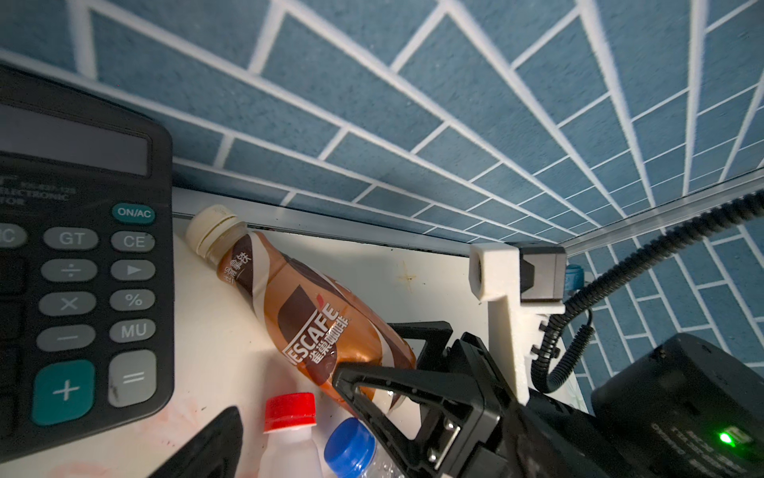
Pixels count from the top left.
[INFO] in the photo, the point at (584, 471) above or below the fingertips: below
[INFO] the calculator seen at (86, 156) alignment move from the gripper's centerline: 140 mm left and 72 mm up
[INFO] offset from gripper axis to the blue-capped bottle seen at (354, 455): 9 mm left and 84 mm down
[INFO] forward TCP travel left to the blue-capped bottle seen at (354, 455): 35 mm
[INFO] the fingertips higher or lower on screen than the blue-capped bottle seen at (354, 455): higher
